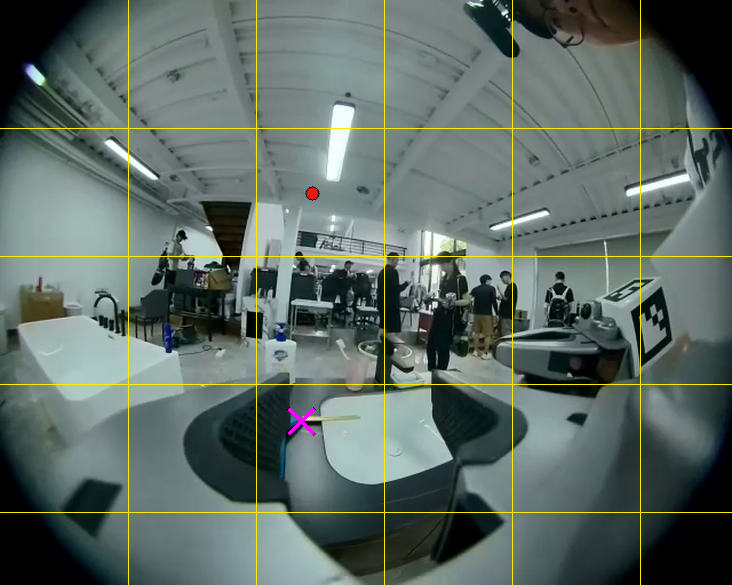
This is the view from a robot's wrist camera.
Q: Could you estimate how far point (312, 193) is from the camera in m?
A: 3.31 m
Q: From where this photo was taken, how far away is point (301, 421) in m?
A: 0.34 m
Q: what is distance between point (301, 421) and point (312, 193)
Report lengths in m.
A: 3.90 m
